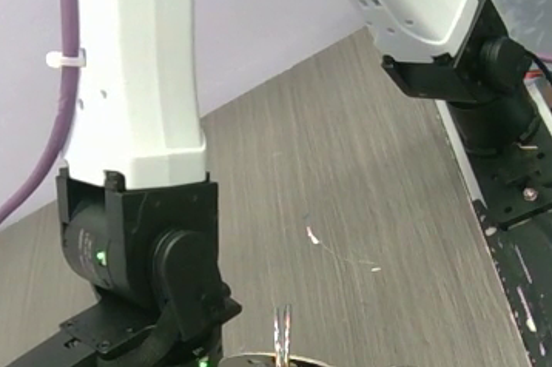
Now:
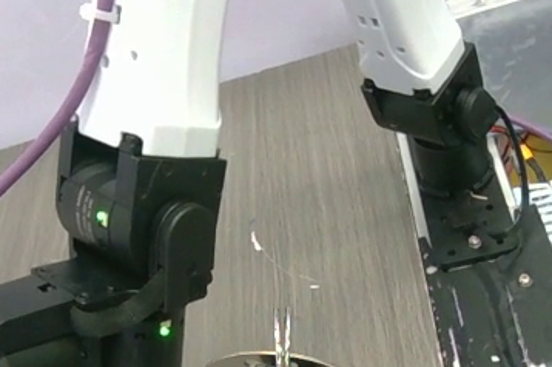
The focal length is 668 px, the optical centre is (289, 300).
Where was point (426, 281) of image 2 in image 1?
[487, 243]
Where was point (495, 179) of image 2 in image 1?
[542, 125]
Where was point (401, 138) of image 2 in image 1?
[439, 103]
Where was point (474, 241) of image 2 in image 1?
[529, 193]
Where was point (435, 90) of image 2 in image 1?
[454, 52]
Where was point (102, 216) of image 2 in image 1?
moved
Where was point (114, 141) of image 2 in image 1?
moved
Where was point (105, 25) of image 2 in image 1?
moved
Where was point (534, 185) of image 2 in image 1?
out of view
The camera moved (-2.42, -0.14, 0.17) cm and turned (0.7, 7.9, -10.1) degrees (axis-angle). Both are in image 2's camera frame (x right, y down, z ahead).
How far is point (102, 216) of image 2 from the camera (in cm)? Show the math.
Match in image 1: it moved, so can't triangulate
Estimated depth ≈ 32.3 cm
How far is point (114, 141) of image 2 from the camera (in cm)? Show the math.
Match in image 1: it moved, so can't triangulate
Estimated depth ≈ 31.3 cm
